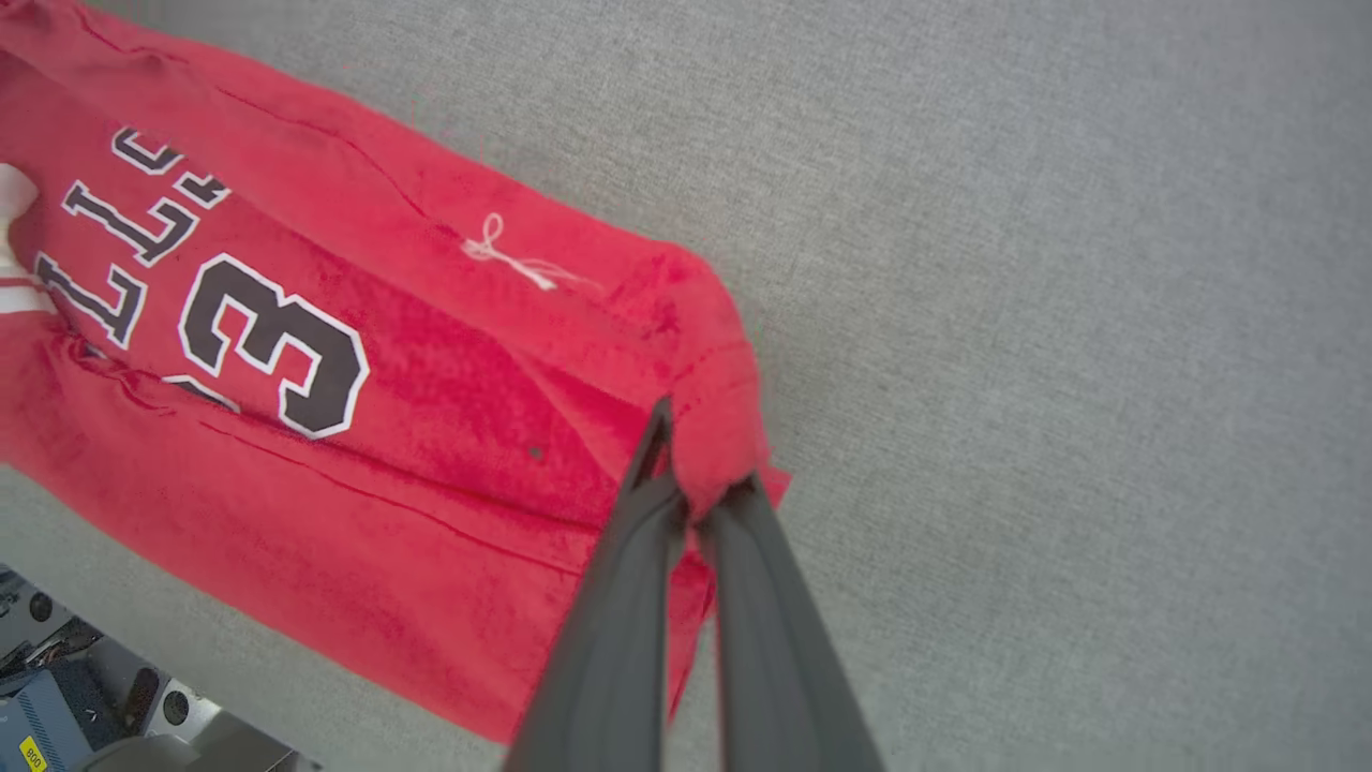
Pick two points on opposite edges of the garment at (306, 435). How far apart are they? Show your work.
Physical size ≈ 18.9 cm
Endpoints: (231, 604), (436, 145)
Size in the image = √((436 - 231)² + (604 - 145)²) = 503 px
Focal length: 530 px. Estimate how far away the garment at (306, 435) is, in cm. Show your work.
Depth = focal length · physical size / size in the image = 530 · 18.9 / 503 = 19.9 cm
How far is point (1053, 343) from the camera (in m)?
0.185
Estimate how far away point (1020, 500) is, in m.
0.181
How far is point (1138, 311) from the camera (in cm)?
18.6
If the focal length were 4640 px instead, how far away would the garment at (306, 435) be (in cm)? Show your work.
Depth = focal length · physical size / size in the image = 4640 · 18.9 / 503 = 174.3 cm
